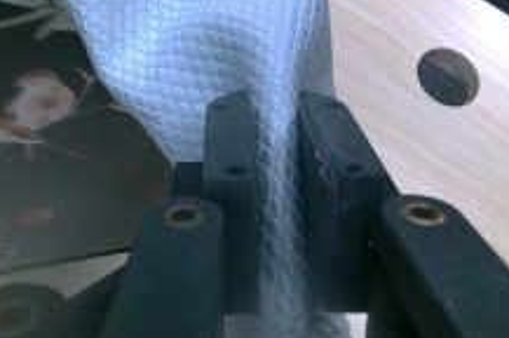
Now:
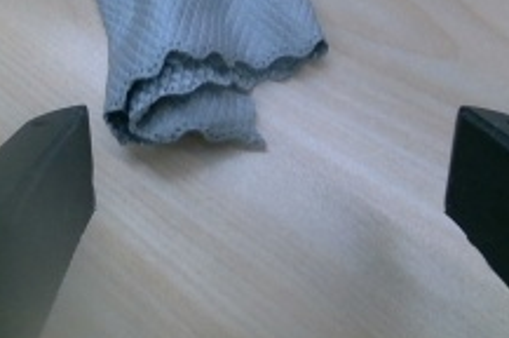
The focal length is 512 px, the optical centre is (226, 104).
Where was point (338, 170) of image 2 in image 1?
out of view
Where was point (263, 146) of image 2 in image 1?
out of view
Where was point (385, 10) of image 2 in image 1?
out of view
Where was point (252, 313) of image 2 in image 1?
out of view
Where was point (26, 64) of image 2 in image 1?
out of view
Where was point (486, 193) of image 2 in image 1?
on the gripper
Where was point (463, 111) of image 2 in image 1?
on the gripper
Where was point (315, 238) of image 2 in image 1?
out of view
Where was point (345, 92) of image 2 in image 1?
out of view
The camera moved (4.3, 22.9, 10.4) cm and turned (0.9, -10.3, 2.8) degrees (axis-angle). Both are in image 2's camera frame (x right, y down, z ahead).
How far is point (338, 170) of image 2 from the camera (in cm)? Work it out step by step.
Same point in image 1: out of view, so can't triangulate
Depth: about 14.4 cm
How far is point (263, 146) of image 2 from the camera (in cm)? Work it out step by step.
Same point in image 1: out of view, so can't triangulate
Depth: about 14.8 cm
